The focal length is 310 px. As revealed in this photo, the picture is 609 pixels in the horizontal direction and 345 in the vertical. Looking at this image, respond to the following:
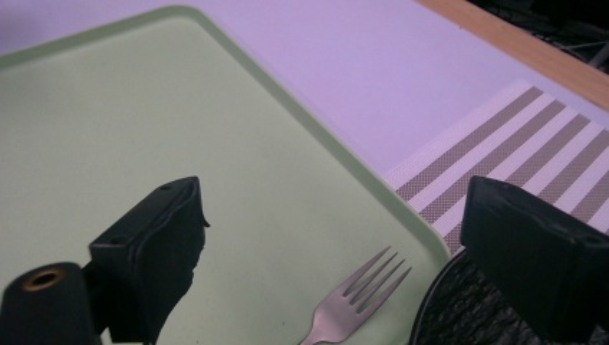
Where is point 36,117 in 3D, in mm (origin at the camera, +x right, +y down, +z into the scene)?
(-217, -45, 252)

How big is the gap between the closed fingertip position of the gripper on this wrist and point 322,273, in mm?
98

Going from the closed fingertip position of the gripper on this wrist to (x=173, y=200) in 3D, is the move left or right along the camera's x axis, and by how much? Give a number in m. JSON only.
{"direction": "left", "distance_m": 0.041}

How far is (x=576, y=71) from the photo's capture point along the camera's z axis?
0.344 metres

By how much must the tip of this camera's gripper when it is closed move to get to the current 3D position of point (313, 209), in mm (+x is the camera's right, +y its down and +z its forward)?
(-2, 19, 104)

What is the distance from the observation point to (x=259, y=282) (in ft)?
0.615

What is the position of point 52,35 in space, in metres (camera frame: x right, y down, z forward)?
(-0.258, -0.141, 0.318)

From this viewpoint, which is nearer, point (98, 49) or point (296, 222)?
point (296, 222)

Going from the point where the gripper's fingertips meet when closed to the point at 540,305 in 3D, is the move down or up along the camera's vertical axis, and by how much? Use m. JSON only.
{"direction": "down", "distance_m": 0.022}

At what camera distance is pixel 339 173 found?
0.766ft

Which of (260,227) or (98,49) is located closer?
(260,227)

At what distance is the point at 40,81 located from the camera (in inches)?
10.84

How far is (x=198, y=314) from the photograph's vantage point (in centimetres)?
17.6

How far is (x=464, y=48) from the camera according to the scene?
0.336m

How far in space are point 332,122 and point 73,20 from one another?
30.6cm

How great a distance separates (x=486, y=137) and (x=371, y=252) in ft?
0.493

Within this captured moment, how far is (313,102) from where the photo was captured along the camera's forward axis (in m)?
0.278

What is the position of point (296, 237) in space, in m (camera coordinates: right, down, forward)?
(-0.005, 0.043, 0.204)

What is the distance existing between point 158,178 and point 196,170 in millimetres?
26

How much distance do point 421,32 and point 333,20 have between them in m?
0.099

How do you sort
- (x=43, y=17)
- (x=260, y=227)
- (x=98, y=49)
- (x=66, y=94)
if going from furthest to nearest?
(x=43, y=17) → (x=98, y=49) → (x=66, y=94) → (x=260, y=227)

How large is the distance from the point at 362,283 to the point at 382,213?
0.052m

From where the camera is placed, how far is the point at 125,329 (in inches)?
2.48

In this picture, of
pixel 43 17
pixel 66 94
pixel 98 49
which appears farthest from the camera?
pixel 43 17

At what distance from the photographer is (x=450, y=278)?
17.1 cm

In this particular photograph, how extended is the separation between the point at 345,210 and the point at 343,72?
152mm

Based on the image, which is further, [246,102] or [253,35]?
[253,35]
